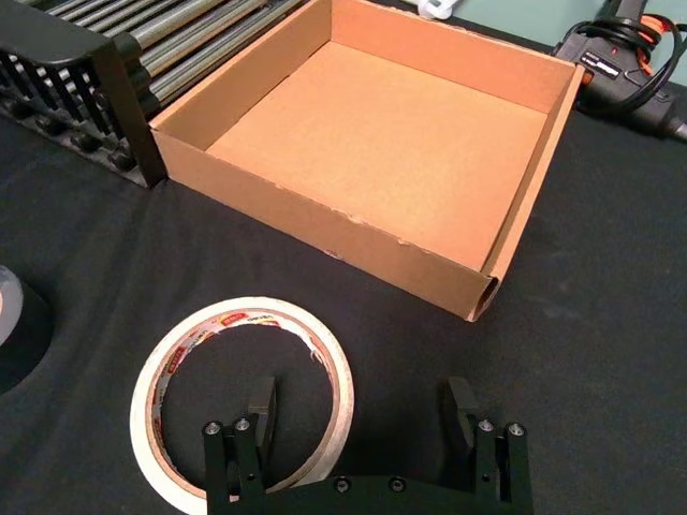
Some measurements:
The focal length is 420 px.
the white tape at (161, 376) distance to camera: 18.3 centimeters
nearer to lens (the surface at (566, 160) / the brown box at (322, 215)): The brown box at (322, 215)
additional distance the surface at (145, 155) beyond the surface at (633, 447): 5.7 centimeters
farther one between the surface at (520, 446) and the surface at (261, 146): The surface at (261, 146)
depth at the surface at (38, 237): 23.1 centimeters
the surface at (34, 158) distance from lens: 26.6 centimeters
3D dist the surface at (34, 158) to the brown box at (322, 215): 20.1 centimeters
